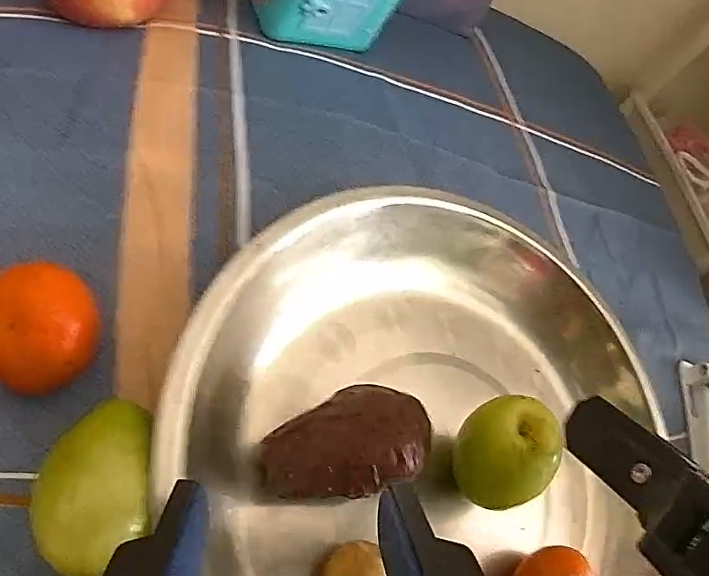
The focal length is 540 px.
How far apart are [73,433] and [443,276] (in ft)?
0.54

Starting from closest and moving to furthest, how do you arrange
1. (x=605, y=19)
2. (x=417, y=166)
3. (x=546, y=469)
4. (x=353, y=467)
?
1. (x=353, y=467)
2. (x=546, y=469)
3. (x=417, y=166)
4. (x=605, y=19)

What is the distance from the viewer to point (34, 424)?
14.2 centimetres

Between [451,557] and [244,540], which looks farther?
[244,540]

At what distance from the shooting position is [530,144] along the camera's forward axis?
0.34 metres

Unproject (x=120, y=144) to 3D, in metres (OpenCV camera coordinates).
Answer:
(-0.091, -0.060, 0.196)

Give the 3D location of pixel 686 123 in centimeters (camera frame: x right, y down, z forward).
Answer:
(37.5, -19.2, 50.5)

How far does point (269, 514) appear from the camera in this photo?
0.16 meters

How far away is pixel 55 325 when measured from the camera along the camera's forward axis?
5.22 inches

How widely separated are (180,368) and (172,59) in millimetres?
165

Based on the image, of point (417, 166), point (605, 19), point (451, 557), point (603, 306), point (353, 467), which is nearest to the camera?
point (451, 557)

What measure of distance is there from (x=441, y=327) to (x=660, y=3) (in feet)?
1.50

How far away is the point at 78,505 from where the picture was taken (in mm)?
113

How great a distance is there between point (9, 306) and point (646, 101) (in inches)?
24.01

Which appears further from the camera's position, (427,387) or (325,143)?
(325,143)

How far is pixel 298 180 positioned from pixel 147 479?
0.14 m

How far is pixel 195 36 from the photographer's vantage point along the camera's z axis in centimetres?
24.9

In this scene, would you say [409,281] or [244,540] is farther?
[409,281]

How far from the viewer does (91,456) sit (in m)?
0.12

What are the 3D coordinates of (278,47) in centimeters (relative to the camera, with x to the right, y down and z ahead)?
(-3.8, -13.3, 27.3)

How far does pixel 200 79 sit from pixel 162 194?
0.241 ft

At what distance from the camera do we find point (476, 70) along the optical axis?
36.0 centimetres

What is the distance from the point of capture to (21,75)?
0.19 metres
